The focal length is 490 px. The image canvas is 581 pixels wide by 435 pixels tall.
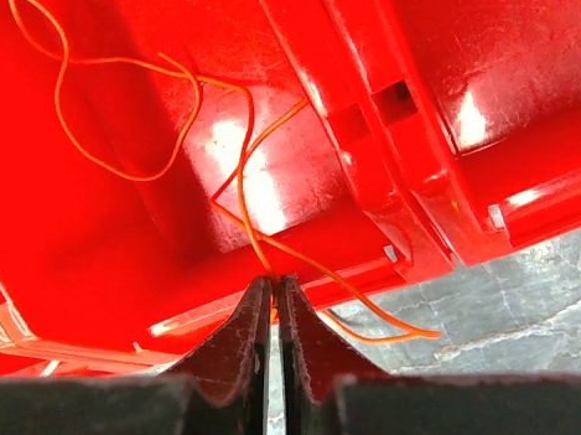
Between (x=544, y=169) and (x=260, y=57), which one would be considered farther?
(x=260, y=57)

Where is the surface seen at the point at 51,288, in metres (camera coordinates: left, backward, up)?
(0.073, -0.145, -0.022)

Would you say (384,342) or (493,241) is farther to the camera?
(384,342)

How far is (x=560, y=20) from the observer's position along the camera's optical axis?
148 mm

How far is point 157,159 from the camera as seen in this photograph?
19.2cm

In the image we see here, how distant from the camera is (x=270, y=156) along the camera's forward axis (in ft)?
0.60

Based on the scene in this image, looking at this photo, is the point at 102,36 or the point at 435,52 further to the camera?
the point at 102,36

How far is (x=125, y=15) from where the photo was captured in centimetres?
17.9

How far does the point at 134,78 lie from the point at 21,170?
2.27 inches

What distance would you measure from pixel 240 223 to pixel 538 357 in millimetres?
123

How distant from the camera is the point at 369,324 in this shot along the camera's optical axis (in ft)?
0.63

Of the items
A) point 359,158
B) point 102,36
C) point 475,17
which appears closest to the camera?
point 359,158

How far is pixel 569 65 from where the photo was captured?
152mm

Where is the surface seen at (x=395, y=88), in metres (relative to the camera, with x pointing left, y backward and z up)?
(-0.026, -0.123, 0.032)

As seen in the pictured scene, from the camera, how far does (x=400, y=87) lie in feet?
0.41

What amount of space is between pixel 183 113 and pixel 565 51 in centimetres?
13.0

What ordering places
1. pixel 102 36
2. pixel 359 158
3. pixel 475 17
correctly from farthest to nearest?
pixel 102 36 > pixel 475 17 > pixel 359 158

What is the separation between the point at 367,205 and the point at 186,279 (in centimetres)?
9.1

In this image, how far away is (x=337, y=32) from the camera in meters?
0.12

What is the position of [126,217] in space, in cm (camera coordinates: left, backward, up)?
(6.2, -18.1, 0.0)

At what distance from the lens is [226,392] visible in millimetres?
66

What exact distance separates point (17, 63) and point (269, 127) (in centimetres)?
8.6

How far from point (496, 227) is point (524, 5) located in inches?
2.78
